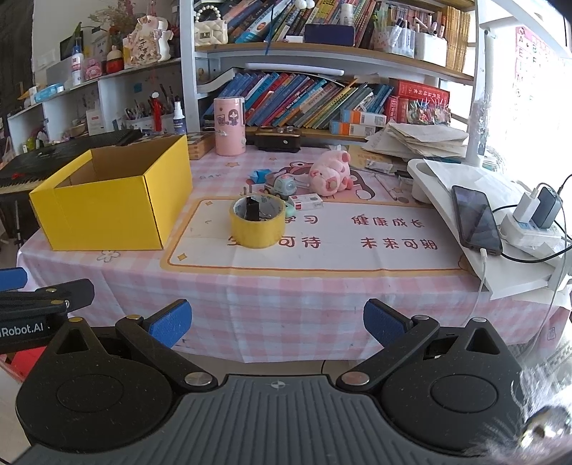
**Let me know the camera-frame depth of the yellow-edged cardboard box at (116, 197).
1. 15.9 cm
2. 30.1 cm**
2. 30.1 cm

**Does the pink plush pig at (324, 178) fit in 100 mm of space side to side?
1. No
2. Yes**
2. Yes

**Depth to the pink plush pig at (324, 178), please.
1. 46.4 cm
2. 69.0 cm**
1. 46.4 cm

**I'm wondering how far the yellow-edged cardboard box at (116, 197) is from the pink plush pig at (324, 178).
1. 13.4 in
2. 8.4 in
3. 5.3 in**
1. 13.4 in

